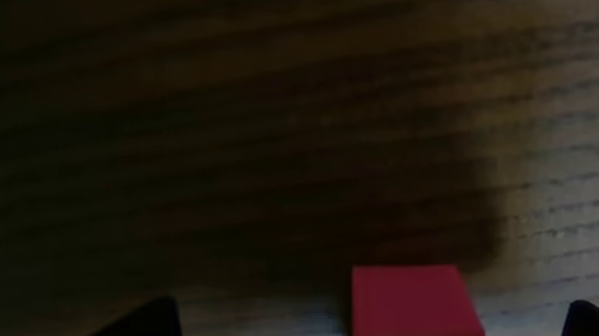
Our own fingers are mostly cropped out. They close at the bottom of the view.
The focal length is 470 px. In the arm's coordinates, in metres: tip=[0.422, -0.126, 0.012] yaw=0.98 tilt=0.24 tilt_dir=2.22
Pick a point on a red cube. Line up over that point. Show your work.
Red cube: at (417, 333)
Going straight down, the gripper lands at: (367, 327)
Gap right in the image ≈ 0.009 m
Gap up in the image ≈ 0.004 m
Image right, in the arm's axes = (cos(yaw), sin(yaw)) = (cos(0.98), sin(0.98)) = (0.557, 0.830)
Image up, in the arm's axes = (-sin(yaw), cos(yaw)) = (-0.830, 0.557)
Move = gap right × image right + gap up × image up = 0.009 × (0.557, 0.830) + 0.004 × (-0.830, 0.557) = (0.002, 0.010) m
Target = tip + move = (0.422, -0.126) + (0.002, 0.010) = (0.424, -0.116) m
Distance to move = √(0.002² + 0.010²) = 0.010 m
Lined up already (within 0.02 m)? 0.010 < 0.02, so yes
